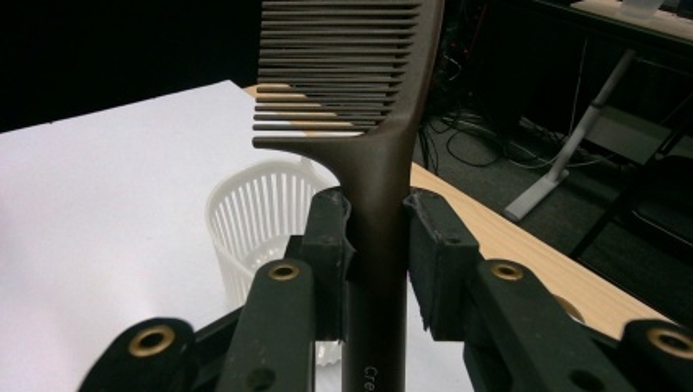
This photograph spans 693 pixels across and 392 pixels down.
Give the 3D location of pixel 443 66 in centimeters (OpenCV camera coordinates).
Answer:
(52.0, -68.7, 188.0)

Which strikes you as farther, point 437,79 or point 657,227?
point 437,79

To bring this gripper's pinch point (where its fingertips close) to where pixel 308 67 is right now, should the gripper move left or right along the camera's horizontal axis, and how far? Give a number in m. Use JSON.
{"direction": "left", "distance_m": 0.018}

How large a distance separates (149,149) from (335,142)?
16.21 inches

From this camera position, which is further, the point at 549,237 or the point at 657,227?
the point at 549,237

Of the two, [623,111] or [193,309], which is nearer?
[193,309]

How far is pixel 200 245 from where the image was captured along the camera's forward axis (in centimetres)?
32.4

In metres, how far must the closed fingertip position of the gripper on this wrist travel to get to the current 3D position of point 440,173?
1.559

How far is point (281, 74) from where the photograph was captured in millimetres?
89

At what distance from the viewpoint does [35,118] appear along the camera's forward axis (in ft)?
1.782

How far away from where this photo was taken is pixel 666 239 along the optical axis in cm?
78.6

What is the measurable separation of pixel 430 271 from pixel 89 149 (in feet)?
1.526

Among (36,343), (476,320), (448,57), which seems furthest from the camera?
(448,57)

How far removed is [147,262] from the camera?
30.4 centimetres

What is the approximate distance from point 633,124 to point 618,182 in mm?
483

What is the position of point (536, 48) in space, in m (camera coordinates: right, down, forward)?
(0.773, -0.596, 1.426)

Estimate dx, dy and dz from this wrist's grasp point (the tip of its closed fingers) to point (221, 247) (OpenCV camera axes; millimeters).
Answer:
(-81, 24, 94)

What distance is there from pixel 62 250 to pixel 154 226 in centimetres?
7.2

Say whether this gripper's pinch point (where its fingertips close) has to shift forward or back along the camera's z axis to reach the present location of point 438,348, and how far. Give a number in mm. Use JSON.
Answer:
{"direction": "forward", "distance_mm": 159}

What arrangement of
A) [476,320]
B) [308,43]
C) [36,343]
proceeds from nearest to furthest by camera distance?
[476,320] → [308,43] → [36,343]

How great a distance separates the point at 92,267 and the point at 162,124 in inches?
9.07

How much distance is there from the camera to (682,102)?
4.160 ft

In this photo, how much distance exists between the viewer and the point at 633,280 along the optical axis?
1226 mm

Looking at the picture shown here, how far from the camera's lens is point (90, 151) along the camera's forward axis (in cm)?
40.8

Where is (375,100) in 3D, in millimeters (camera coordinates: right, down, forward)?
(7, -23, 86)

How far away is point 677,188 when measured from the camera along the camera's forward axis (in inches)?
35.13
